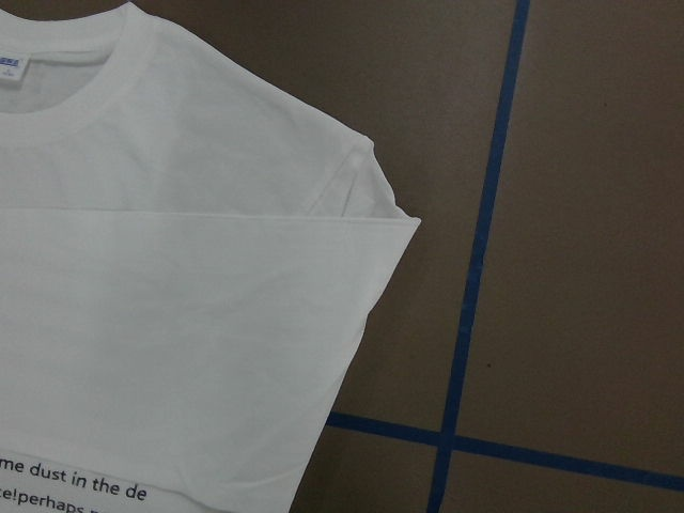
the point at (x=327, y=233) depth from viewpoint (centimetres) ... 35.0
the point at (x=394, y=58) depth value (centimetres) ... 37.1
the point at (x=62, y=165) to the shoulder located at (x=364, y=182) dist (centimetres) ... 21.9
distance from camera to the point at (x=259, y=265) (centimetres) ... 34.9
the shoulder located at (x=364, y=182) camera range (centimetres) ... 35.6
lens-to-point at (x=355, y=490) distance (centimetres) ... 33.7
